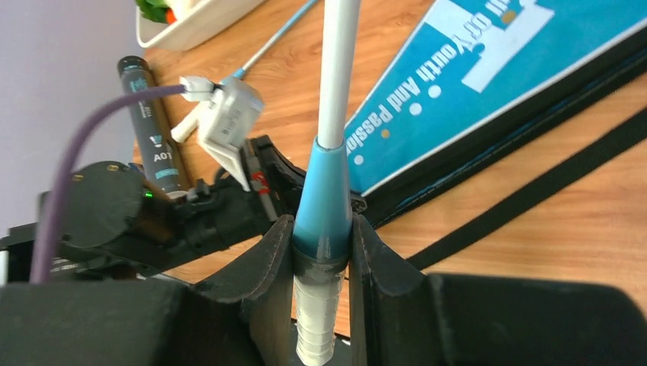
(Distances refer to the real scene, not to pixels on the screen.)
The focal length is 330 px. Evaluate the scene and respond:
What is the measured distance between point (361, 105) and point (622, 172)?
23.7cm

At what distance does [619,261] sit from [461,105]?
0.555 feet

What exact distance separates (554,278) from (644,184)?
0.09m

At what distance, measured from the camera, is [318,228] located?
0.366 ft

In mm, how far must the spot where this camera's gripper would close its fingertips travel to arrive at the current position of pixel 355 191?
189

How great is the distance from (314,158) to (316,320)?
0.08m

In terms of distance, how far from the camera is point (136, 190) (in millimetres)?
200

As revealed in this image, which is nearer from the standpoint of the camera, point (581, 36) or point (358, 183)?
point (581, 36)

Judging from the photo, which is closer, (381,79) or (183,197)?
(183,197)

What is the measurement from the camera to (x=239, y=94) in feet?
0.71

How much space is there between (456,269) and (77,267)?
1.029 feet

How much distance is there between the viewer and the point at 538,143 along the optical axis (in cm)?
27.5

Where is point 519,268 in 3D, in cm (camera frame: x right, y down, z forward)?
(16.9, 7.4, 27.4)

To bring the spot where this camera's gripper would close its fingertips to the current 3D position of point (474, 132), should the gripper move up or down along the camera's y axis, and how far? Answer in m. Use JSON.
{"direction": "up", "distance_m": 0.061}

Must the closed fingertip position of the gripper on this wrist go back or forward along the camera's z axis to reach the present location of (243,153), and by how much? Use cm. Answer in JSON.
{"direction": "forward", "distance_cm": 10.3}

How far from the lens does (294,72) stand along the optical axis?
46.6 centimetres

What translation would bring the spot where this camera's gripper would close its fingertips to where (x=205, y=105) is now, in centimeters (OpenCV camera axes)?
(-7.4, -7.1, 7.7)

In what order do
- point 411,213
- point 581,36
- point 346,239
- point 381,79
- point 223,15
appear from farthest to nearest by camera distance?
point 223,15 > point 381,79 > point 411,213 > point 581,36 > point 346,239

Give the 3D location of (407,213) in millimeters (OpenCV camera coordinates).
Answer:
(91, 34, 342)

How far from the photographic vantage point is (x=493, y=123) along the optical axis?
28.1 centimetres

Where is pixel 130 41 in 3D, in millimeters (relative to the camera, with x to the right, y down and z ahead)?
(-480, -353, 818)

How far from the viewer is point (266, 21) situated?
0.52 meters

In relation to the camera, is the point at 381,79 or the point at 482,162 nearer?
the point at 482,162

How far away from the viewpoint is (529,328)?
0.101 ft

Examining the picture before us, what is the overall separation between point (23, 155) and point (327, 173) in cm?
83.3

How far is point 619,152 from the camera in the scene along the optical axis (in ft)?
0.80

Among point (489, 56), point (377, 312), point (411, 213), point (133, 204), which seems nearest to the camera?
point (377, 312)
